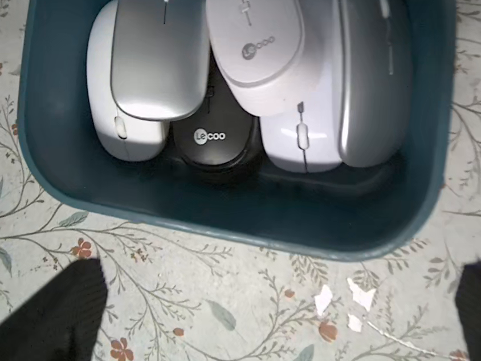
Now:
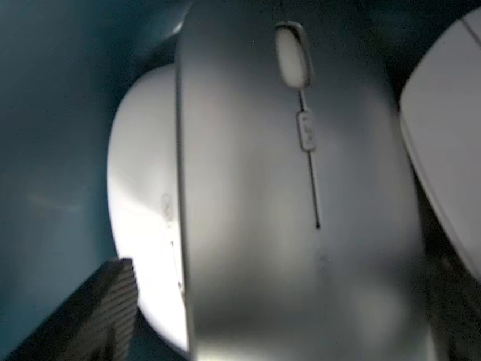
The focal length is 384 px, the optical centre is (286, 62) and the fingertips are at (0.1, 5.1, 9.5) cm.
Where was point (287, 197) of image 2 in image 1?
[155, 15]
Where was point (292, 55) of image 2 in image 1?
out of view
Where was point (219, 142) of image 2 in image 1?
[133, 0]
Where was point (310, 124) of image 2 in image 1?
out of view
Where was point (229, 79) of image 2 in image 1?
out of view
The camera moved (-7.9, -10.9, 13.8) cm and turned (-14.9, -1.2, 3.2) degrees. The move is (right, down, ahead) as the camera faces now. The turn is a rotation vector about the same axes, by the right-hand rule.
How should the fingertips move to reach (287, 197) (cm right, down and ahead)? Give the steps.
Match in image 1: (155, 15)
Lens distortion: small, but non-square pixels can throw off triangulation
Depth: about 8.3 cm
Right of the camera: about 0.0 cm
Down from the camera: about 2.7 cm
From the fingertips = (right, down, depth) - fingertips = (0.0, 2.7, 8.3) - (0.1, 5.1, 9.5) = (-0.1, -2.4, -1.2) cm
Is that point where the fingertips would close? no
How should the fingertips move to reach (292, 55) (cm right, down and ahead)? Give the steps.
Match in image 1: out of view, so can't triangulate
Depth: about 9.3 cm
Right of the camera = (x - centre x) * depth / focal length = (292 - 286) * 9.3 / 384 = 0.1 cm
Down from the camera = (y - centre y) * depth / focal length = (55 - 62) * 9.3 / 384 = -0.2 cm
From the fingertips = (right, down, depth) - fingertips = (0.1, -0.2, 9.3) - (0.1, 5.1, 9.5) = (0.0, -5.3, -0.2) cm
Is that point where the fingertips would close? no
